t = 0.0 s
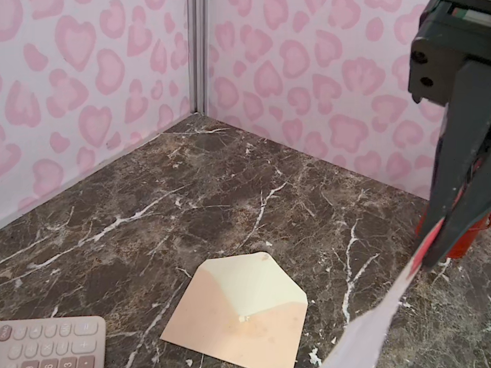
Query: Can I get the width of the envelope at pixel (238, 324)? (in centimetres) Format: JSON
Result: {"estimate_cm": 16.1}
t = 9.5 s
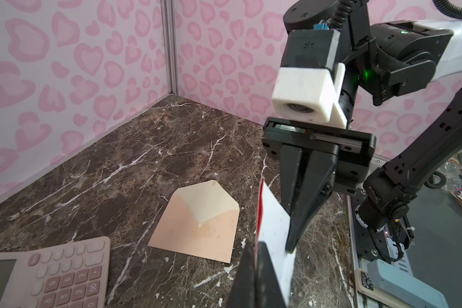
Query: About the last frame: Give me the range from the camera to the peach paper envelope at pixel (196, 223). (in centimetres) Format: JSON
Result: {"estimate_cm": 42.4}
